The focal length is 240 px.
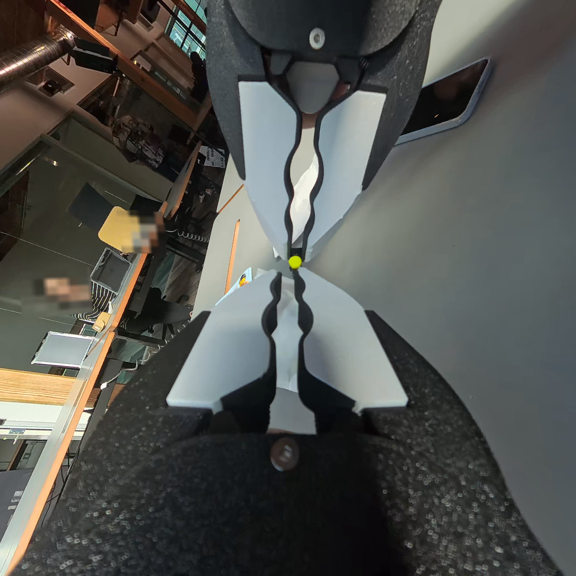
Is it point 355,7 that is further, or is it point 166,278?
point 166,278

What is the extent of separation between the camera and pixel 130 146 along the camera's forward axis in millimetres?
4103

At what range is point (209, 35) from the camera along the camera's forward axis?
0.098 metres

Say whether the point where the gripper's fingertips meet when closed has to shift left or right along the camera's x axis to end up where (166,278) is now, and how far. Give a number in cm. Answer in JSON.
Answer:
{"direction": "left", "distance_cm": 223.9}

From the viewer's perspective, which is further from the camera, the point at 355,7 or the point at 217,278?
the point at 217,278

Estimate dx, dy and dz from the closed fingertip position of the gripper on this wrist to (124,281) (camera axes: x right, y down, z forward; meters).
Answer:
(-1.293, -0.040, 1.769)

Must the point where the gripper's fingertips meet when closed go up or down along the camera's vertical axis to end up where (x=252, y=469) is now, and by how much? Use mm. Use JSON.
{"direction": "down", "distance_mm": 45}

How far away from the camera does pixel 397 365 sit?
2.87 inches

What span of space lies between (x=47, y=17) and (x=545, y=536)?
644.1 centimetres

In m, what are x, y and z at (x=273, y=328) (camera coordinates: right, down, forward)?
(-0.007, 0.018, 0.109)

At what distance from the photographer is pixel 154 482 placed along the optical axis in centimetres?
4.6

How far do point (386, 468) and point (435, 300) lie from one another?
18.5cm

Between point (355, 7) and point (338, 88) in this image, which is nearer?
point (355, 7)

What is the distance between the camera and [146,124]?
4.355 meters

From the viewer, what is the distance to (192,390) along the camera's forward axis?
67 mm

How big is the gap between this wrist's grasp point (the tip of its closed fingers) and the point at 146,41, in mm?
7579

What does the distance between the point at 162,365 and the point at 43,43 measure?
582.9 cm

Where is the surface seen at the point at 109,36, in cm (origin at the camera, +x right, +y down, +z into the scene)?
(-341.6, -481.8, 462.8)

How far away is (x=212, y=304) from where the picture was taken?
54.8cm

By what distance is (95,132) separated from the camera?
4.633m

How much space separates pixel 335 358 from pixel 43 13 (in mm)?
6206

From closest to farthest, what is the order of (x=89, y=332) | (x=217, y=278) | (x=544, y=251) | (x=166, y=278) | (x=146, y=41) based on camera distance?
(x=544, y=251) → (x=217, y=278) → (x=89, y=332) → (x=166, y=278) → (x=146, y=41)

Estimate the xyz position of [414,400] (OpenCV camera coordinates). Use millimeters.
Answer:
(33, 30, 64)

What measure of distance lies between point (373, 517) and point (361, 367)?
0.116ft

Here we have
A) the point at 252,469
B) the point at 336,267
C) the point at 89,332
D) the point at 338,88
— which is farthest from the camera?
the point at 89,332

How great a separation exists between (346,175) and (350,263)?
170 mm

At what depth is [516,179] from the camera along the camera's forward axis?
0.190 metres
